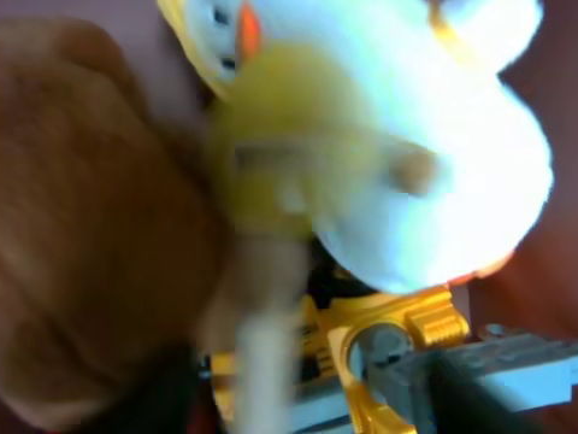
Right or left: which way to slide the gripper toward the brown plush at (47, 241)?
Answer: left
